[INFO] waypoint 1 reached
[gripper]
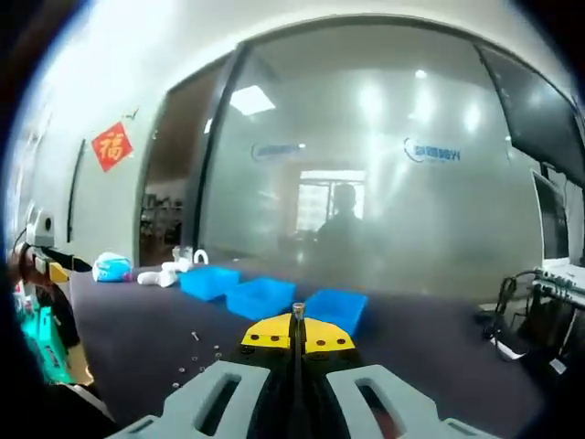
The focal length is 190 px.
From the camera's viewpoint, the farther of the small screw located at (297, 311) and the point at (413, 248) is the point at (413, 248).
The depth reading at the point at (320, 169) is 71cm.
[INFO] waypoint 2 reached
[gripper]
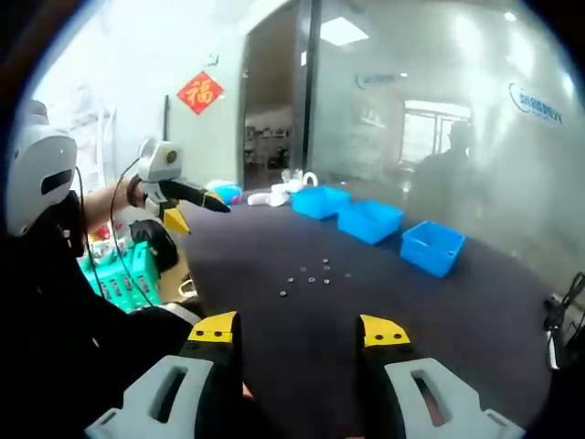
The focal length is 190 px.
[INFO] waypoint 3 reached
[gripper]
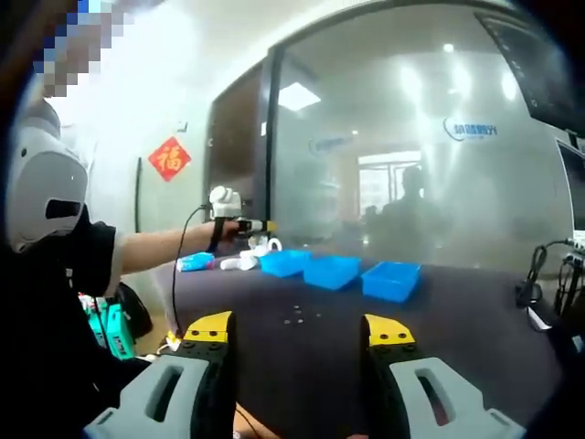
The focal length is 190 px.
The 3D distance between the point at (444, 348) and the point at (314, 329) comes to 22cm.
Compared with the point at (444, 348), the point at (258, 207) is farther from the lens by 99cm.
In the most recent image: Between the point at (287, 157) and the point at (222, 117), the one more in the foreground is the point at (287, 157).
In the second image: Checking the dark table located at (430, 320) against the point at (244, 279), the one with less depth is the dark table located at (430, 320).
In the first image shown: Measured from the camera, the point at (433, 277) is 56cm away.
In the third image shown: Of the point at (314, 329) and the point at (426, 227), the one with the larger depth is the point at (426, 227).
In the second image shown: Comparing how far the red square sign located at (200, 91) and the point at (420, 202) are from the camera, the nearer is the point at (420, 202).
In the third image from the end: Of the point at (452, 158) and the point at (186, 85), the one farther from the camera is the point at (186, 85).
